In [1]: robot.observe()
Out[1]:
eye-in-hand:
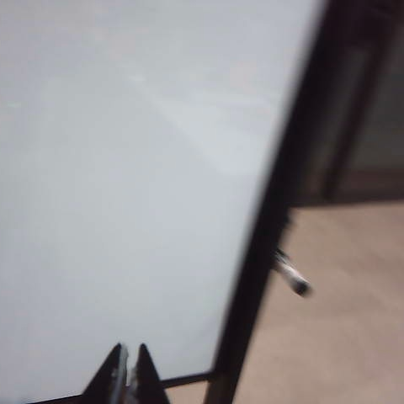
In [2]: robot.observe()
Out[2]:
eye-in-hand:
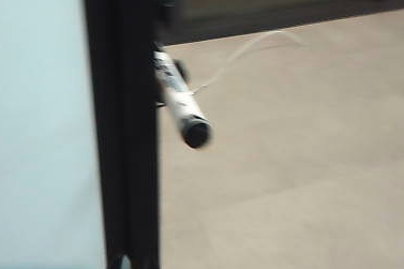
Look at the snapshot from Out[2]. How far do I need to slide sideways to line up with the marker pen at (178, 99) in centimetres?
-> Right 0.4 cm.
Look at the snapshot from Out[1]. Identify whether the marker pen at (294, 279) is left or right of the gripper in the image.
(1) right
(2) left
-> 1
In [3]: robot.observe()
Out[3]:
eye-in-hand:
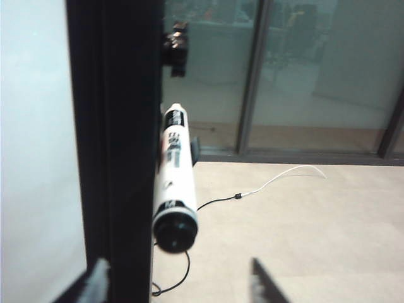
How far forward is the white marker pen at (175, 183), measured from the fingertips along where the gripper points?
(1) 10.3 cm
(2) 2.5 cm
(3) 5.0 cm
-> 2
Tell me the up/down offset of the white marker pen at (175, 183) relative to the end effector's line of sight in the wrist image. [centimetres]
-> Up 1.4 cm.
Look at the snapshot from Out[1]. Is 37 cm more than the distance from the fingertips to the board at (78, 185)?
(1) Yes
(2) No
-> 1
